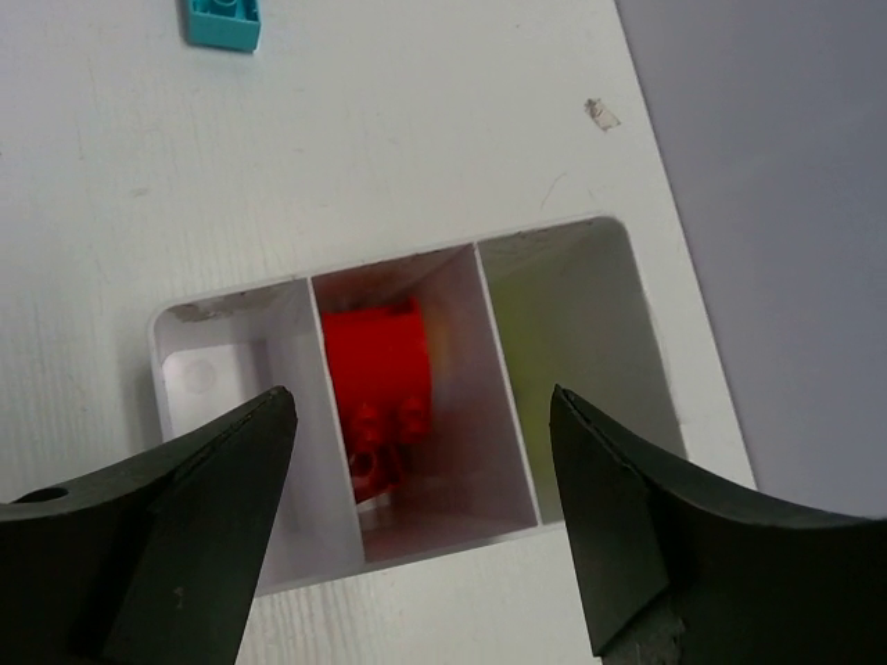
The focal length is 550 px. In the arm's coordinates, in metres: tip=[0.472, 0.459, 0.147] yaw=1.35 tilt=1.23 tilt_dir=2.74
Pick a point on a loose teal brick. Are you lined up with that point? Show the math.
Loose teal brick: at (225, 21)
Going straight down, the gripper lands at: (377, 417)
Offset right in the image ≈ -0.065 m
Offset up in the image ≈ 0.192 m
Image right, in the arm's axes = (cos(yaw), sin(yaw)) = (cos(1.35), sin(1.35)) = (0.219, 0.976)
Image up, in the arm's axes = (-sin(yaw), cos(yaw)) = (-0.976, 0.219)
Move = offset right × image right + offset up × image up = -0.065 × (0.219, 0.976) + 0.192 × (-0.976, 0.219) = (-0.202, -0.021) m
Target = tip + move = (0.472, 0.459) + (-0.202, -0.021) = (0.270, 0.438) m
Length of the move = √((-0.202)² + (-0.021)²) = 0.203 m
Lined up (within 0.02 m)? 0.203 ≥ 0.02, so no
